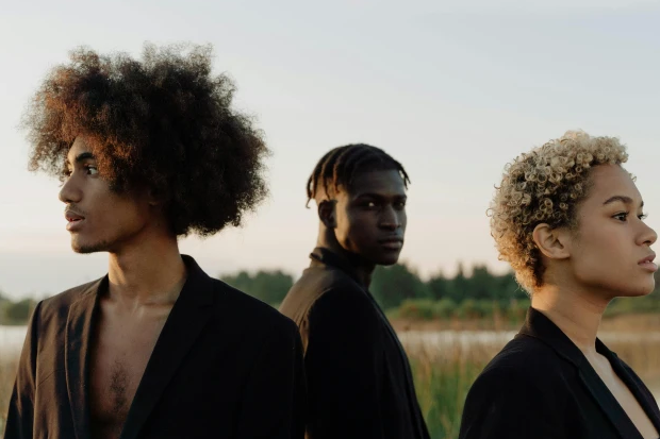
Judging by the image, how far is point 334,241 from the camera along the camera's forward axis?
4.67m

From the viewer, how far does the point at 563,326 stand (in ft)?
9.56

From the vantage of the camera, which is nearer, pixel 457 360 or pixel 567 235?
pixel 567 235

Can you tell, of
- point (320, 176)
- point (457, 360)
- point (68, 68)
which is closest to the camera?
point (68, 68)

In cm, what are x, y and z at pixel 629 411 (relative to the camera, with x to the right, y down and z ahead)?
(85, 55, 289)

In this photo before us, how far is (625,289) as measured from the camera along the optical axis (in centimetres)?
289

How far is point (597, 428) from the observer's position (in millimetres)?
2687

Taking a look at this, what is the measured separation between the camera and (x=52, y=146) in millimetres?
3756

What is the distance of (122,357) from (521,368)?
4.15ft

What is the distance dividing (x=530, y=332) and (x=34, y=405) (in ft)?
5.30

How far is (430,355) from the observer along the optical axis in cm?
837

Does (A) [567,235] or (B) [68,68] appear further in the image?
(B) [68,68]

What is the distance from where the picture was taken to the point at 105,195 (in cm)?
327

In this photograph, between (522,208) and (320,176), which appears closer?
(522,208)

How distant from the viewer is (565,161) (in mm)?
2945

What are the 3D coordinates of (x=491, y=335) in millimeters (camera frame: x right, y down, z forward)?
(1338, 962, 8509)

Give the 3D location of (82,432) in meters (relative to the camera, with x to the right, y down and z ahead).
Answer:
(-0.74, 0.63, 3.09)

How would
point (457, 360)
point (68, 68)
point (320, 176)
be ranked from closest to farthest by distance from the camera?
point (68, 68)
point (320, 176)
point (457, 360)

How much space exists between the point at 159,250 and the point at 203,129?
48 cm

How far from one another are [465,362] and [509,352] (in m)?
5.34

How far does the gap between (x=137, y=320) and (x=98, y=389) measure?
0.81ft

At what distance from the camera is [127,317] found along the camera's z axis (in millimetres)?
3325

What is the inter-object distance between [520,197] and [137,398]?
50.0 inches
